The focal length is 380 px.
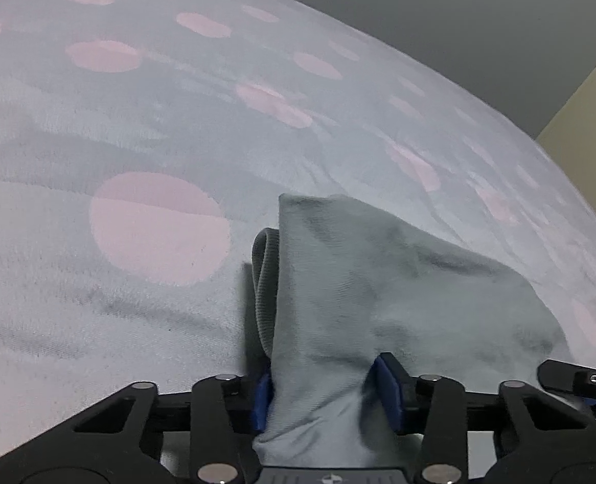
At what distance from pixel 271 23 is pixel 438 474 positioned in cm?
59.0

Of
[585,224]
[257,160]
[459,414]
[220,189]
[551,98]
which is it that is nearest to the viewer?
[459,414]

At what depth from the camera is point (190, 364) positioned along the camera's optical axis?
0.411 feet

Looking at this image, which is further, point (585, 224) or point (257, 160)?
point (585, 224)

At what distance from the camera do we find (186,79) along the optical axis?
268 mm

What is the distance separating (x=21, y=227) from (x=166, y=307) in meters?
0.07

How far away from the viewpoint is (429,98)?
62.0cm

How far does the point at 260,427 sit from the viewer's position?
9.9cm

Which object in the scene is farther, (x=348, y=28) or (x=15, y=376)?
(x=348, y=28)

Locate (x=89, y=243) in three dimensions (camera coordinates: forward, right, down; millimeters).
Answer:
(139, -85, -1)

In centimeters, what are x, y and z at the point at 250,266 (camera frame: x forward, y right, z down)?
(17.0, -2.1, 1.1)

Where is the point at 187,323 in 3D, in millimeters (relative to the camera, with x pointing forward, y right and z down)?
(136, -42, 30)

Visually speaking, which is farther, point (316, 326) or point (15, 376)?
point (316, 326)

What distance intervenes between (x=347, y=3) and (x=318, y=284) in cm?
157.4

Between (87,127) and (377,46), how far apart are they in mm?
783

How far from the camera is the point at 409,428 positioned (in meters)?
0.10

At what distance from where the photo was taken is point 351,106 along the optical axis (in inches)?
15.06

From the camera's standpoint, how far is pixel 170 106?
0.23 metres

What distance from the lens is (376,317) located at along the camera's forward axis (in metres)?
0.16

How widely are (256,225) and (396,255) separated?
0.233ft

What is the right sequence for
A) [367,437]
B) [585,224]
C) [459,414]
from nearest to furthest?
[459,414] → [367,437] → [585,224]

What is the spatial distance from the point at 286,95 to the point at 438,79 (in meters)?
0.72

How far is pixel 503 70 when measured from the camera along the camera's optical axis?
1.52 meters
